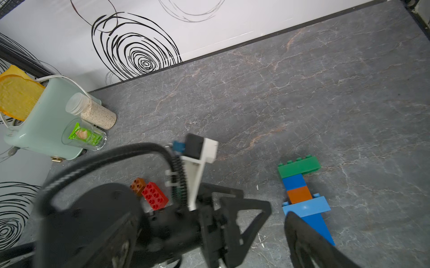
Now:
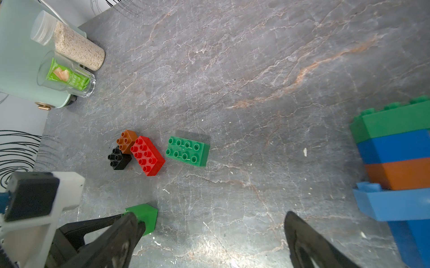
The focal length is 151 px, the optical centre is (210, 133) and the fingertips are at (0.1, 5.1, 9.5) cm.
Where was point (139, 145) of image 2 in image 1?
[149, 189]
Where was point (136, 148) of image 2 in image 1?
[146, 192]
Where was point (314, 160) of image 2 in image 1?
[262, 192]
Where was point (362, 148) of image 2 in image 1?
[282, 183]
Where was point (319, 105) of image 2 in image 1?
[262, 159]
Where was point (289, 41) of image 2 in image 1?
[244, 122]
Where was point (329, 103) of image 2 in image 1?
[267, 158]
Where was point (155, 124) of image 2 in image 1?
[160, 172]
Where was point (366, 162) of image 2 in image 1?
[286, 191]
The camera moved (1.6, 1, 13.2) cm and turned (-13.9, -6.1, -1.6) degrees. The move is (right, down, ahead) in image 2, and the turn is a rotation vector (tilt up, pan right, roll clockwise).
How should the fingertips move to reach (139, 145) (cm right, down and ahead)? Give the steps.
In image 1: (149, 189)
Lens distortion: small
Corrected for the turn = (149, 189) rotated by (13.9, 6.1, 1.6) degrees = (169, 148)
Parallax in x = 169 - 139 = 30 px
Pixels from centre = 169 - 210 = -41 px
Depth = (focal length * move right - pixels from centre * move ahead) / parallax = (151 * 1.6 - (-41) * 13.2) / 30 = (241.6 - (-541.2)) / 30 = 782.8 / 30 = 26.1 cm
Right of the camera = (x - centre x) * depth / focal length = (139 - 210) * 26.1 / 151 = -12.3 cm
Down from the camera = (y - centre y) * depth / focal length = (145 - 133) * 26.1 / 151 = 2.1 cm
From the fingertips = (right, down, depth) - fingertips = (-12.3, 2.1, 26.1) - (0.1, 5.1, 9.5) = (-12.4, -3.0, 16.6) cm
Would closing now pinch that exact spot? no
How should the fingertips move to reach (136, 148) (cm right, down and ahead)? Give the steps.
In image 1: (146, 192)
Lens distortion: small
Corrected for the turn = (146, 192) rotated by (13.9, 6.1, 1.6) degrees = (166, 150)
Parallax in x = 166 - 136 = 30 px
Pixels from centre = 166 - 210 = -44 px
Depth = (focal length * move right - pixels from centre * move ahead) / parallax = (151 * 1.6 - (-44) * 13.2) / 30 = (241.6 - (-580.8)) / 30 = 822.4 / 30 = 27.4 cm
Right of the camera = (x - centre x) * depth / focal length = (136 - 210) * 27.4 / 151 = -13.4 cm
Down from the camera = (y - centre y) * depth / focal length = (148 - 133) * 27.4 / 151 = 2.7 cm
From the fingertips = (right, down, depth) - fingertips = (-13.4, 2.7, 27.4) - (0.1, 5.1, 9.5) = (-13.5, -2.4, 17.9) cm
Would closing now pinch that exact spot? no
